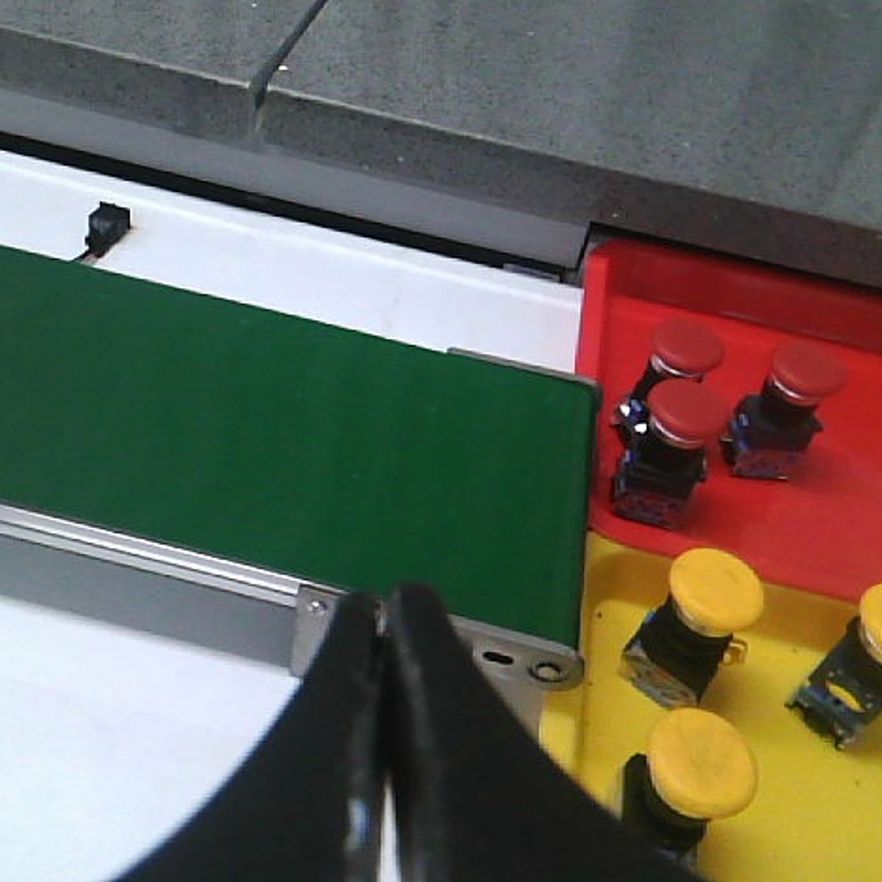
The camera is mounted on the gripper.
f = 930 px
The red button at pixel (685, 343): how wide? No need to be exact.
0.04 m

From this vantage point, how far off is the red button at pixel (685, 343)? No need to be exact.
0.47 m

